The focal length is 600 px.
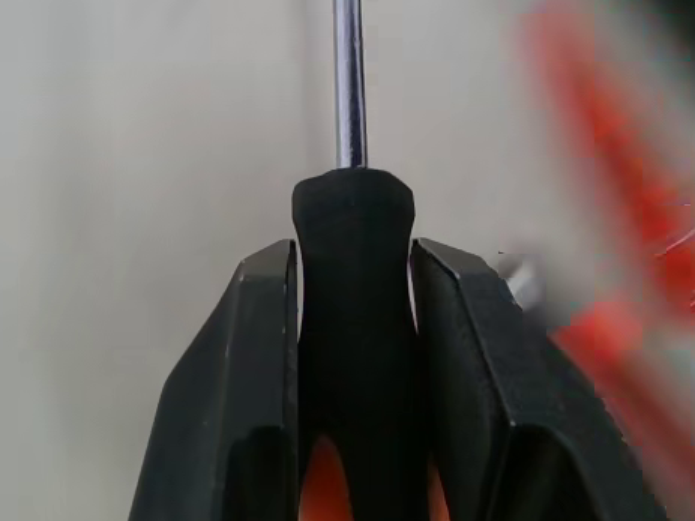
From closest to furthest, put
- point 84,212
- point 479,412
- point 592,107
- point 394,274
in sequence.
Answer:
point 479,412, point 394,274, point 84,212, point 592,107

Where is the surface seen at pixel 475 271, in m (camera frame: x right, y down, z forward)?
(0.017, 0.001, 0.082)

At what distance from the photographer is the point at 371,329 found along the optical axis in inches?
3.29

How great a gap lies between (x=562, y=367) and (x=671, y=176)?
109 millimetres

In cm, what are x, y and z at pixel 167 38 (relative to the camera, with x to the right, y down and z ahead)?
(-5.0, -6.2, 15.8)

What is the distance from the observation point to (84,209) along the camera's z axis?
13.9 centimetres

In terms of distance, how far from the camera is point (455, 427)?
7.2 centimetres

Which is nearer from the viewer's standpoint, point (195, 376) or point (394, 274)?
point (195, 376)

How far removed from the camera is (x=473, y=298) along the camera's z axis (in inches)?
2.98

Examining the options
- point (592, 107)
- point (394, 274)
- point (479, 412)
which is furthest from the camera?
point (592, 107)

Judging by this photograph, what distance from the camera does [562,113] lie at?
159 millimetres

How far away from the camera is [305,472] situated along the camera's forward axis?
79 millimetres

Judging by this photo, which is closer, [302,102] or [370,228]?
[370,228]

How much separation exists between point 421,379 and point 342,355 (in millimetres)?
12

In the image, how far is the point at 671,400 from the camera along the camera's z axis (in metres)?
0.136

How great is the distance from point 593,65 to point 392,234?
10.9cm

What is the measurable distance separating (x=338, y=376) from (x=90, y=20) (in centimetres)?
13.3

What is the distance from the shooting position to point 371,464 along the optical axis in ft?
0.257

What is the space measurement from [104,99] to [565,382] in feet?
0.436

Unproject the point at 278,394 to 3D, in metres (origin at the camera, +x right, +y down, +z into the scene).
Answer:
(-0.007, 0.014, 0.062)

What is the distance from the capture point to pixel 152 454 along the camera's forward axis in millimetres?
60

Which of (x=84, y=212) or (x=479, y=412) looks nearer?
(x=479, y=412)
